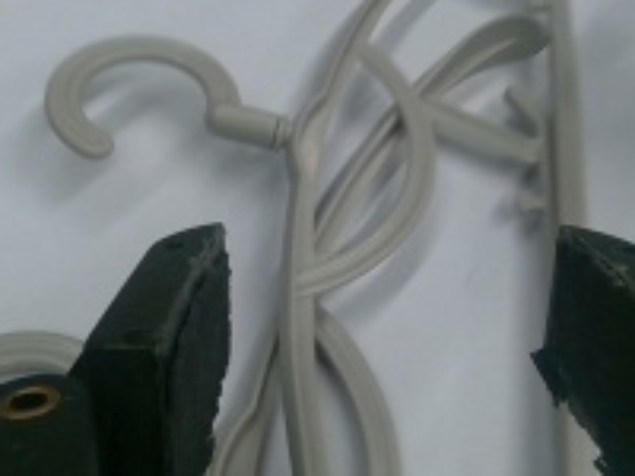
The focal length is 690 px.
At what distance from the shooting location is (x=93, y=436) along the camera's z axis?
0.213 feet

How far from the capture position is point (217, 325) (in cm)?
9.4

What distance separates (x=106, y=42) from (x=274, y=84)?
0.223 feet

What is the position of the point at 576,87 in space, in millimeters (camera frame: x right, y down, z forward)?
(111, -65, 294)

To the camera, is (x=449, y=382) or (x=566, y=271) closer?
(x=566, y=271)

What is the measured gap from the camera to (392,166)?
0.266 meters

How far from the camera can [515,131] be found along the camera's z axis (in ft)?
0.930

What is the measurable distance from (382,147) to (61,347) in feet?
0.435

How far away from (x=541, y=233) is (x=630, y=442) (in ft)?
0.596

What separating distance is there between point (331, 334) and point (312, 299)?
1.2cm

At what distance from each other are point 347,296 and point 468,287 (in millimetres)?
43

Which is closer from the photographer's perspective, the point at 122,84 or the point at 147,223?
the point at 147,223

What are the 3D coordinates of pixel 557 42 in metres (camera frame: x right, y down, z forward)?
(0.107, -0.087, 0.305)

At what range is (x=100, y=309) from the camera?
21.7cm

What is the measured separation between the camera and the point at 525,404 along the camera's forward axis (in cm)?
21.4

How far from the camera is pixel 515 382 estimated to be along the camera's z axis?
0.219m

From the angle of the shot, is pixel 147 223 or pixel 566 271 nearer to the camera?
pixel 566 271

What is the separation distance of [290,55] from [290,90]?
0.071 feet

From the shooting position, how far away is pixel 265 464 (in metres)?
0.192

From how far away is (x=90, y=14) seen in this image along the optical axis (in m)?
0.297

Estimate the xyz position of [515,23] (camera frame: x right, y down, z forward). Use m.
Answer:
(0.085, -0.091, 0.292)

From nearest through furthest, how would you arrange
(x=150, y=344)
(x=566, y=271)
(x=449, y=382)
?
(x=150, y=344) < (x=566, y=271) < (x=449, y=382)

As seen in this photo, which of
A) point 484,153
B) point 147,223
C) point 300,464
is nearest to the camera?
point 300,464
